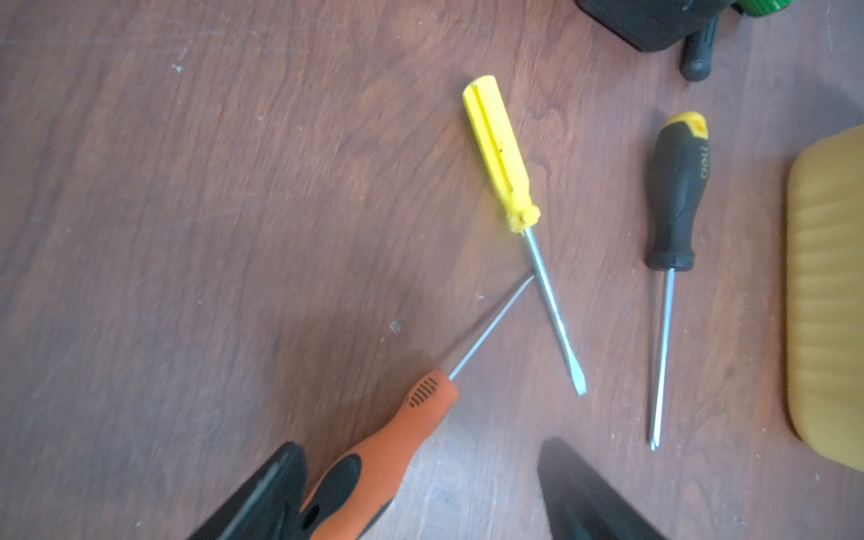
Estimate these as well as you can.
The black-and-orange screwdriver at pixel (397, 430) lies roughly 3.2cm from the fingertips.
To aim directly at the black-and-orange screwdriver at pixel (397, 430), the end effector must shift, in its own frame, down.
